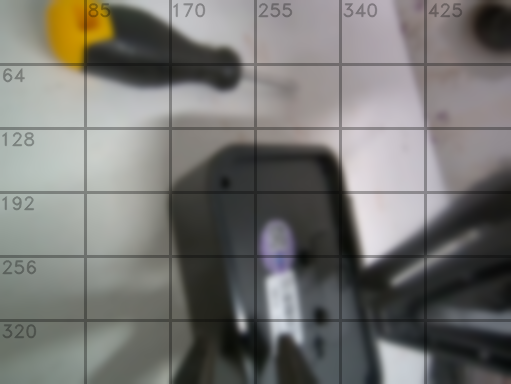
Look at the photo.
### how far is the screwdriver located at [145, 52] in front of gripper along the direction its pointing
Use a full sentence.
Counting only the direction the gripper points, the screwdriver located at [145, 52] is ahead of the jaw tips by 0.048 meters.

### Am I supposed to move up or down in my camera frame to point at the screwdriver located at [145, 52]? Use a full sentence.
To point right at the screwdriver located at [145, 52], the image-frame shift for the gripper is up.

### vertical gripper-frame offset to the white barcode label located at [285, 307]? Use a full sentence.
The end-effector-frame vertical offset from the gripper line to the white barcode label located at [285, 307] comes out to 0.004 meters up.

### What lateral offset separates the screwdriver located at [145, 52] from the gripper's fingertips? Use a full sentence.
The lateral offset of the screwdriver located at [145, 52] from the gripper fingertips is 0.040 meters left.

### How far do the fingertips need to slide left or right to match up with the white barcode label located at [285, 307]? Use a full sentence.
Measured left/right from the fingertips, the white barcode label located at [285, 307] sits 0.017 meters right.

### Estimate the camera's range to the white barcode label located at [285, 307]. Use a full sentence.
From where the picture was taken, the white barcode label located at [285, 307] is about 0.106 meters away.

